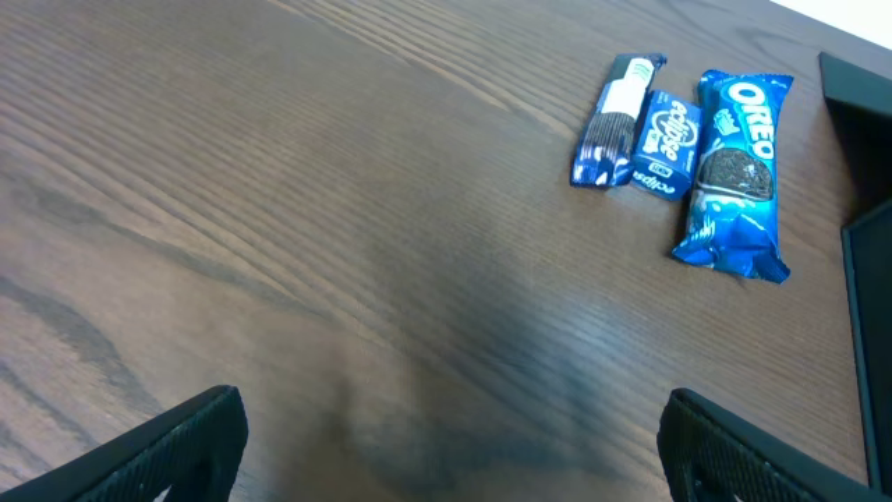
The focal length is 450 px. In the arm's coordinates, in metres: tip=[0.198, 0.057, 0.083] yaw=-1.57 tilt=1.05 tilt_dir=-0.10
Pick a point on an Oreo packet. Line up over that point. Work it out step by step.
Oreo packet: pixel (729, 244)
Spot straight below the gripper: (399, 473)
Error right in the image ≈ 0.158 m
Error up in the image ≈ 0.108 m
Image right, in the arm's axes = (cos(yaw), sin(yaw)) = (cos(-1.57), sin(-1.57)) = (0.001, -1.000)
Image up, in the arm's axes = (-sin(yaw), cos(yaw)) = (1.000, 0.001)
Move = error right * image right + error up * image up = 0.158 * (0.001, -1.000) + 0.108 * (1.000, 0.001) = (0.108, -0.158) m
Goal = tip + move = (0.198, 0.057) + (0.108, -0.158) = (0.306, -0.101) m
Distance to move = sqrt(0.108^2 + (-0.158)^2) = 0.191 m
Lined up already (within 0.02 m)? 0.191 >= 0.02, so no
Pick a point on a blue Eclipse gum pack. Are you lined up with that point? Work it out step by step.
Blue Eclipse gum pack: pixel (664, 158)
Spot straight below the gripper: (399, 473)
Error right in the image ≈ 0.141 m
Error up in the image ≈ 0.170 m
Image right, in the arm's axes = (cos(yaw), sin(yaw)) = (cos(-1.57), sin(-1.57)) = (0.001, -1.000)
Image up, in the arm's axes = (-sin(yaw), cos(yaw)) = (1.000, 0.001)
Move = error right * image right + error up * image up = 0.141 * (0.001, -1.000) + 0.170 * (1.000, 0.001) = (0.170, -0.141) m
Goal = tip + move = (0.198, 0.057) + (0.170, -0.141) = (0.368, -0.084) m
Distance to move = sqrt(0.170^2 + (-0.141)^2) = 0.221 m
Lined up (within 0.02 m)? 0.221 >= 0.02, so no
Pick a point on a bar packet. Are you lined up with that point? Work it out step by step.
Bar packet: pixel (602, 165)
Spot straight below the gripper: (399, 473)
Error right in the image ≈ 0.102 m
Error up in the image ≈ 0.161 m
Image right, in the arm's axes = (cos(yaw), sin(yaw)) = (cos(-1.57), sin(-1.57)) = (0.001, -1.000)
Image up, in the arm's axes = (-sin(yaw), cos(yaw)) = (1.000, 0.001)
Move = error right * image right + error up * image up = 0.102 * (0.001, -1.000) + 0.161 * (1.000, 0.001) = (0.161, -0.102) m
Goal = tip + move = (0.198, 0.057) + (0.161, -0.102) = (0.359, -0.045) m
Distance to move = sqrt(0.161^2 + (-0.102)^2) = 0.191 m
Lined up (within 0.02 m)? 0.191 >= 0.02, so no
